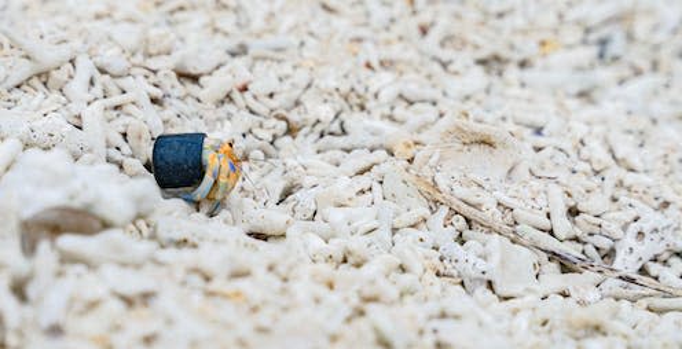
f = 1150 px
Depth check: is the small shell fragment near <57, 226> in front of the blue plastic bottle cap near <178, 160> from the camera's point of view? Yes
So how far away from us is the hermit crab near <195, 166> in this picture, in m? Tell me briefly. Somewhere near 0.570 m.
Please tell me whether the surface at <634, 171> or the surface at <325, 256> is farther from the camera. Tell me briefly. The surface at <634, 171>, I'd say.
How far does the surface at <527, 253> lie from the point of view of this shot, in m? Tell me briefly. Approximately 0.586 m.
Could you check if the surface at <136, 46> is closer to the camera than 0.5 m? No
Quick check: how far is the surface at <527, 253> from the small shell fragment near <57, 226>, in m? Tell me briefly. Straight line: 0.238 m.
